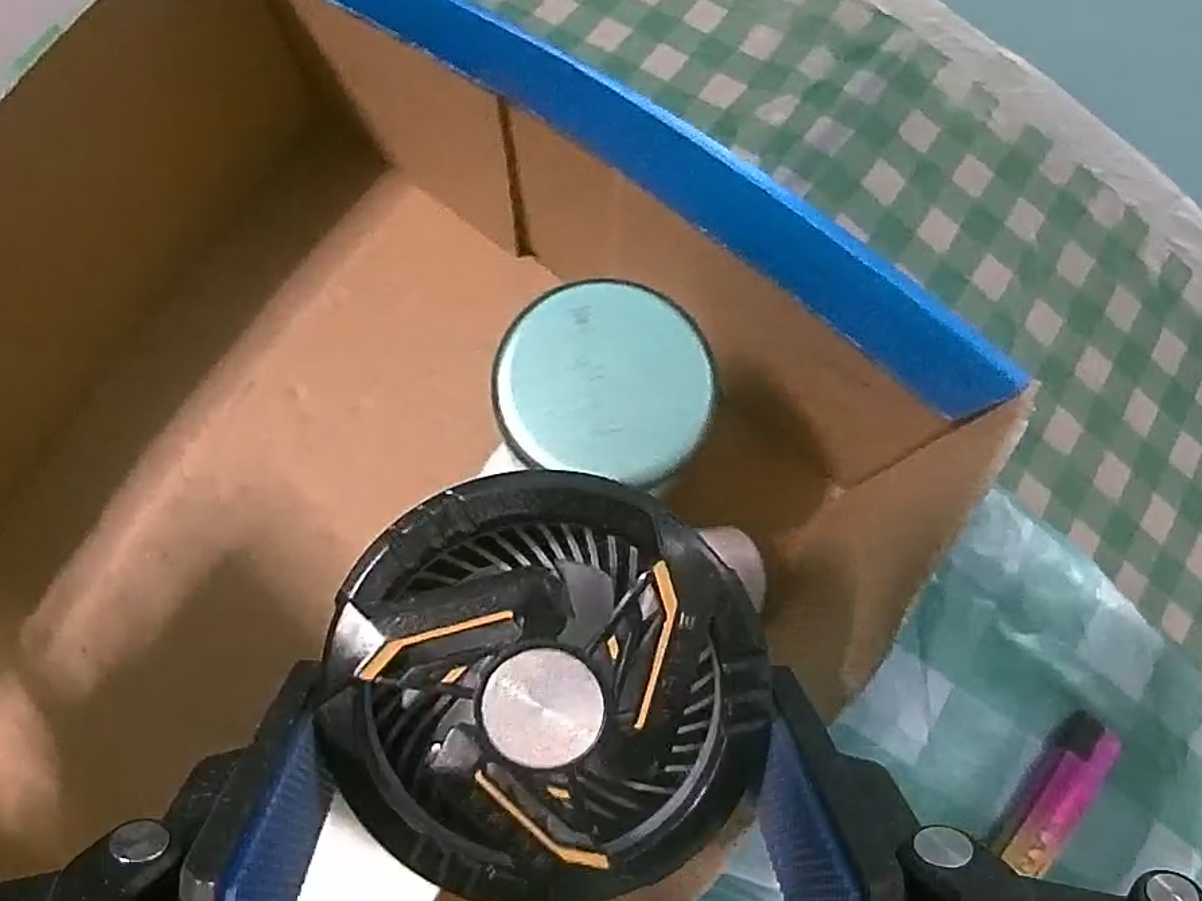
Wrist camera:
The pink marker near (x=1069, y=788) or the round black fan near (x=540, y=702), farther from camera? The pink marker is the farther one.
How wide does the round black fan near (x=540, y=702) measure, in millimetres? Roughly 60 millimetres.
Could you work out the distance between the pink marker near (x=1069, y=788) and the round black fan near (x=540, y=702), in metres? The distance is about 0.20 metres.
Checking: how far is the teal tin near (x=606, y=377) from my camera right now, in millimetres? The depth is 154 millimetres.
